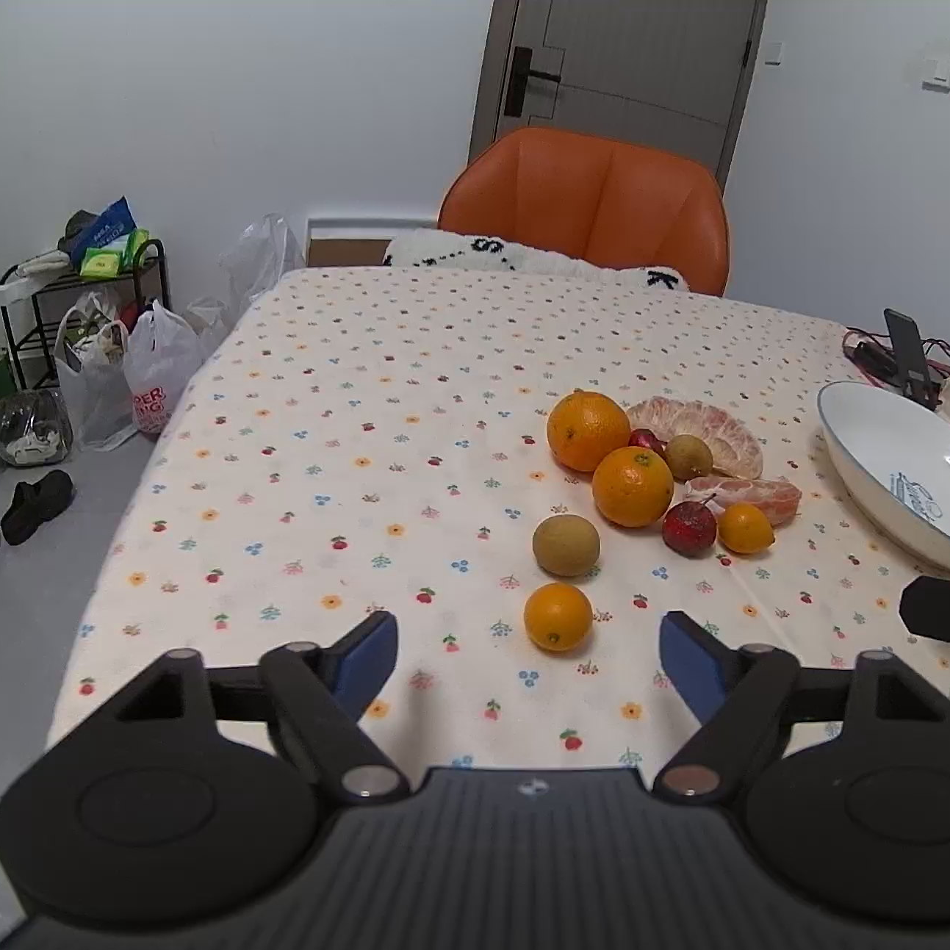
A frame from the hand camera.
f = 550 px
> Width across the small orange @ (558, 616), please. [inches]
Probably around 1.0 in.
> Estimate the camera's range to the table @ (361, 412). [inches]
11.9 in, roughly.
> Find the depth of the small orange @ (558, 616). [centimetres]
Maybe 19.0 cm.
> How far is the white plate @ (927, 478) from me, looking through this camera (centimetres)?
I'd say 34.7 cm.
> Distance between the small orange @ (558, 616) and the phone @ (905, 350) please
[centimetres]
54.8 cm
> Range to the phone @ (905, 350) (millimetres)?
Estimated at 494 mm.
